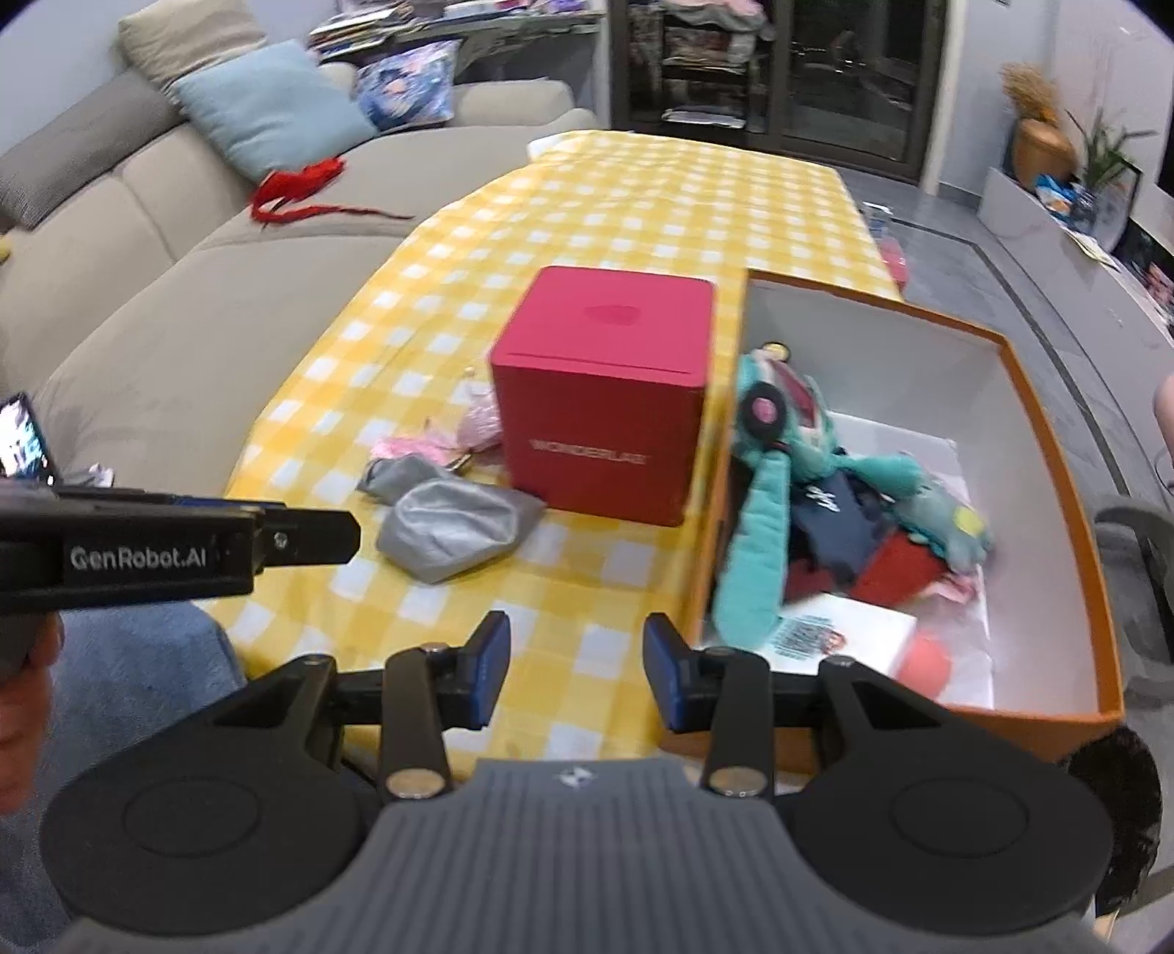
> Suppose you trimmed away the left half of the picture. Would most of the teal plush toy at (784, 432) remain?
Yes.
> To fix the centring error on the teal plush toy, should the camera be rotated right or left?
Right.
